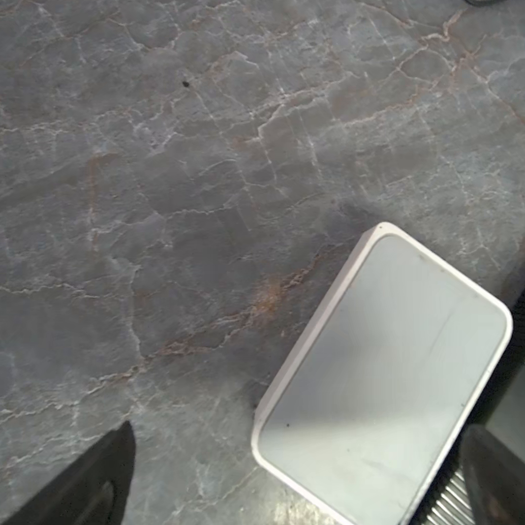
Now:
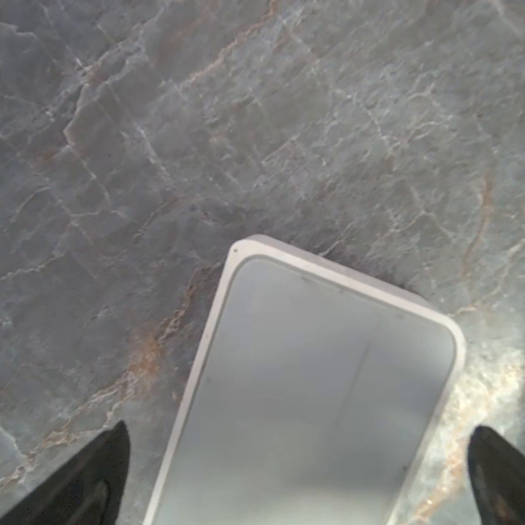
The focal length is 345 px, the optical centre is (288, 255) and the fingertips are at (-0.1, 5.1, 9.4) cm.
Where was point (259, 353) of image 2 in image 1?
[380, 301]
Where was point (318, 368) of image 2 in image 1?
[417, 320]
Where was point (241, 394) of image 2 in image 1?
[360, 328]
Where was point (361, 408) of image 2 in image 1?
[440, 355]
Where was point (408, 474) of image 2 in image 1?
[465, 410]
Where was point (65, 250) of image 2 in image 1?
[233, 205]
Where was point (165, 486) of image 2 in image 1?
[282, 394]
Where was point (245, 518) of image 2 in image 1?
[340, 425]
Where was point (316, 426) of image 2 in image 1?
[406, 366]
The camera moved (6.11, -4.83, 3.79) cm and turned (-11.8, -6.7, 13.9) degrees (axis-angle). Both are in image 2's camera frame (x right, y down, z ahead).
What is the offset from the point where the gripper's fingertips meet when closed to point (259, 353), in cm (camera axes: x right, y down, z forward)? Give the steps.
Match in image 1: (380, 301)
Lens distortion: small
With the camera's turn undone = (380, 301) rotated by (11.8, 6.7, -13.9) degrees = (425, 201)
Shift in x = 425 − 259 = 166 px
Pixels from centre = 425 − 288 = 137 px
Depth = (focal length × move right − pixels from centre × move ahead) ÷ shift = (345 × 6.11 − 137 × 3.79) ÷ 166 = (2107.95 − 519.23) ÷ 166 = 1588.72 ÷ 166 = 9.6 cm
Right of the camera = (x − centre x) × depth ÷ focal length = (259 − 288) × 9.6 ÷ 345 = -0.8 cm
Down from the camera = (y − centre y) × depth ÷ focal length = (353 − 255) × 9.6 ÷ 345 = 2.7 cm
Offset = (right, down, depth) − fingertips = (-0.8, 2.7, 9.6) − (-0.1, 5.1, 9.4) = (-0.7, -2.4, 0.2) cm
Would the fingertips close on that exact spot? no
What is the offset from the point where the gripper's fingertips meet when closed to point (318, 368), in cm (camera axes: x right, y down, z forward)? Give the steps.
Match in image 1: (417, 320)
Lens distortion: small
With the camera's turn undone = (417, 320) rotated by (11.8, 6.7, -13.9) degrees = (468, 211)
Shift in y = 211 − 368 = -157 px
Pixels from centre = 211 − 255 = -44 px
Depth = (focal length × move down − pixels from centre × move ahead) ÷ shift = (345 × (-4.83) − (-44) × 3.79) ÷ (-157) = (-1666.35 − (-166.76)) ÷ (-157) = -1499.59 ÷ (-157) = 9.6 cm
Right of the camera ≈ 0.8 cm
Down from the camera ≈ 2.9 cm
Offset = (right, down, depth) − fingertips = (0.8, 2.9, 9.6) − (-0.1, 5.1, 9.4) = (0.9, -2.2, 0.2) cm
Would the fingertips close on that exact spot? no
